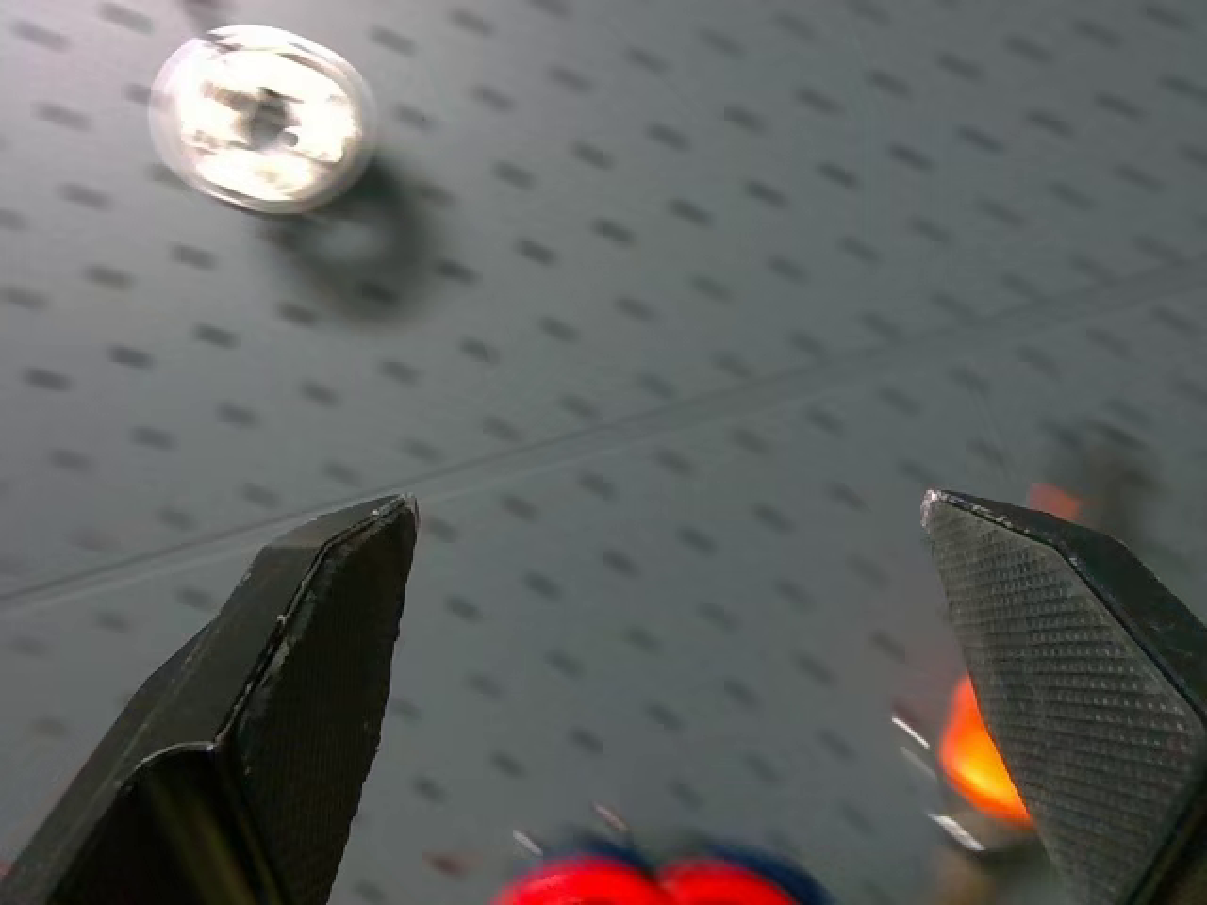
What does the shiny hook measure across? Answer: 2.6 inches
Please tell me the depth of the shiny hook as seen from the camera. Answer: 8.5 inches
